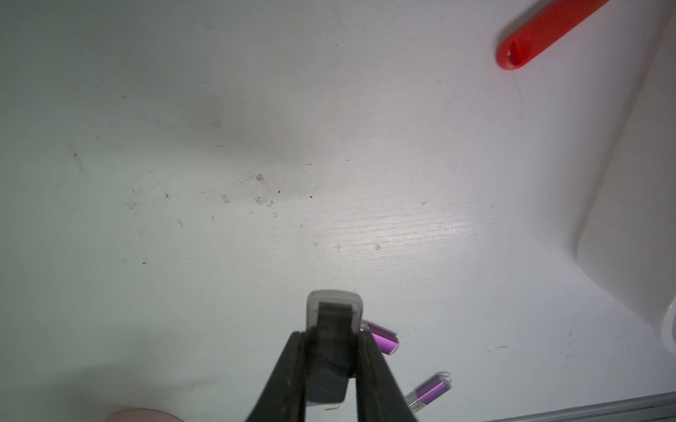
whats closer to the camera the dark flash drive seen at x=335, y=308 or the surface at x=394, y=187 the dark flash drive seen at x=335, y=308
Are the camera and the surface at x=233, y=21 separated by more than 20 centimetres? no
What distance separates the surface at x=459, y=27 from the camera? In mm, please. 131 millimetres
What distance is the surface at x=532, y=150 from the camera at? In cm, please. 15.9 centimetres
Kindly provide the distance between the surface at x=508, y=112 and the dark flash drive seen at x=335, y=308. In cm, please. 15.6 centimetres
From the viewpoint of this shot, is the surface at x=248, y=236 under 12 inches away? yes
